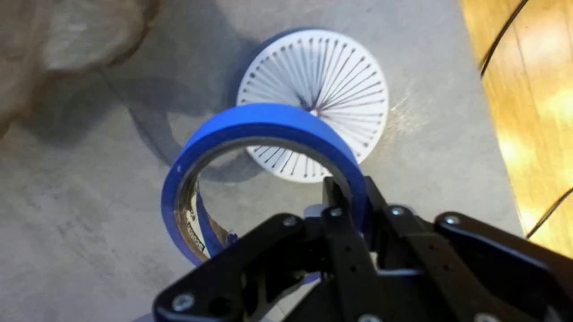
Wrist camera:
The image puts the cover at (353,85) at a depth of 21.6 centimetres.
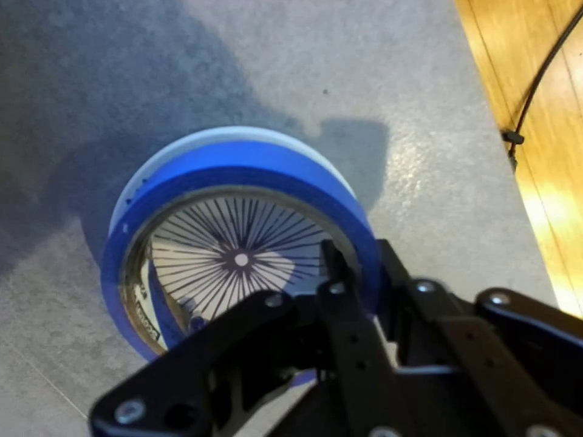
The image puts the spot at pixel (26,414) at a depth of 20.6 centimetres.
